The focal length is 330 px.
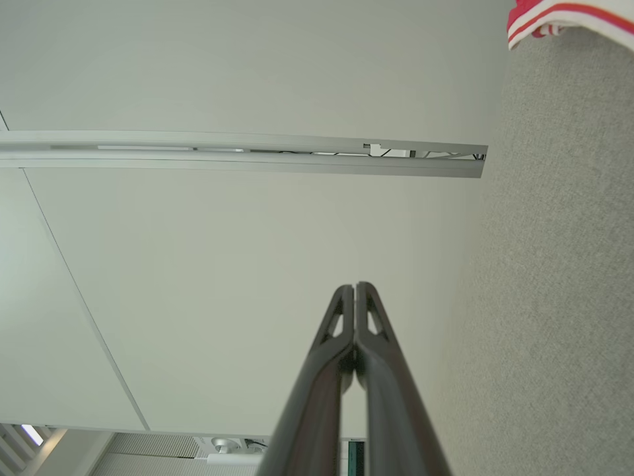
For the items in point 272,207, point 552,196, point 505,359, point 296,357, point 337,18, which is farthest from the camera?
point 296,357

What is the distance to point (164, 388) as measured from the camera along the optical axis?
107.2 centimetres

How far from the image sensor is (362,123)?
0.666 m

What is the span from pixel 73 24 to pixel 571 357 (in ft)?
2.970

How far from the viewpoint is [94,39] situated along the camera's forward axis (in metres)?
0.667

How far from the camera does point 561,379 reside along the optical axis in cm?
18.1

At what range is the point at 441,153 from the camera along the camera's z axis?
67.0 cm

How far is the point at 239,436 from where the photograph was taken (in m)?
1.100

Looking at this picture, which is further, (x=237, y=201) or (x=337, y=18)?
(x=237, y=201)

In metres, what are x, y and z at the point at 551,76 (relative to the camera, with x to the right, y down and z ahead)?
(0.167, -0.116, 0.222)

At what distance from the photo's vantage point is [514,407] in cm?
23.4

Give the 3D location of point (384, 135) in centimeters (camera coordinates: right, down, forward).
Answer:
(13.6, -20.8, 66.8)

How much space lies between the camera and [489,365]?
0.928 feet

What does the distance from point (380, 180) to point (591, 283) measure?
0.557 m

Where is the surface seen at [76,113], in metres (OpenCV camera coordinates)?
(-0.498, -0.257, 0.738)

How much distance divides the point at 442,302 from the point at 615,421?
27.15 inches

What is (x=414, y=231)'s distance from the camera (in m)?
0.737

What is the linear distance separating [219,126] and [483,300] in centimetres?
61.2

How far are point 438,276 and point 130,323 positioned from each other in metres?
0.862

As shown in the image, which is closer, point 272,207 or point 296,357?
point 272,207

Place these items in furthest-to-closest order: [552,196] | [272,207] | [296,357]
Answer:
[296,357]
[272,207]
[552,196]

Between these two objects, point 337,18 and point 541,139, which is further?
point 337,18

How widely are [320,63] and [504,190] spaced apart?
475 mm
